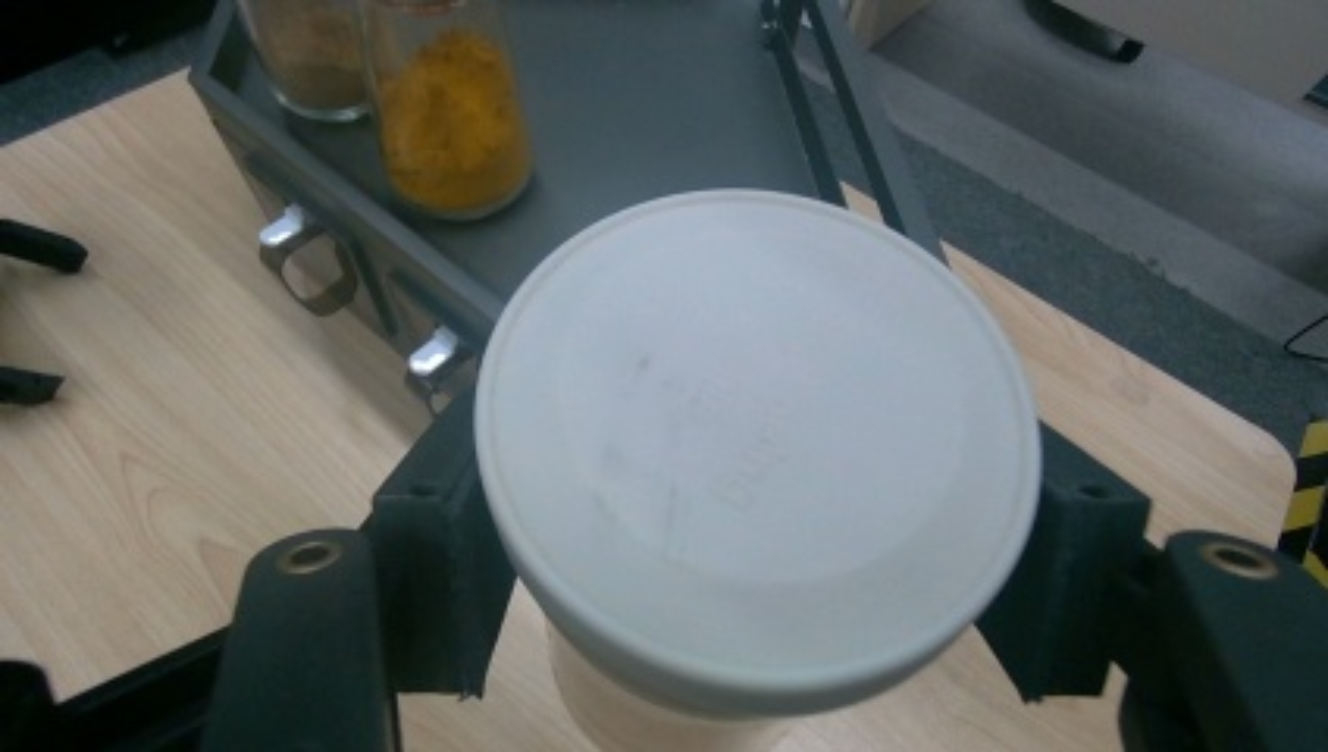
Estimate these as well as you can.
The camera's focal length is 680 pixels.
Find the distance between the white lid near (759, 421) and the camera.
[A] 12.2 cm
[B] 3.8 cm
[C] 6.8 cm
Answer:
C
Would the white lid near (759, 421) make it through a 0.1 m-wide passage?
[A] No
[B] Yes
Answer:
B
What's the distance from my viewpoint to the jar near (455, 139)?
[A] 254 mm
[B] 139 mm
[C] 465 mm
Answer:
A
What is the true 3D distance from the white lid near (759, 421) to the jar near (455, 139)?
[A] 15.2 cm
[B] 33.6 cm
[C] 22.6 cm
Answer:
C
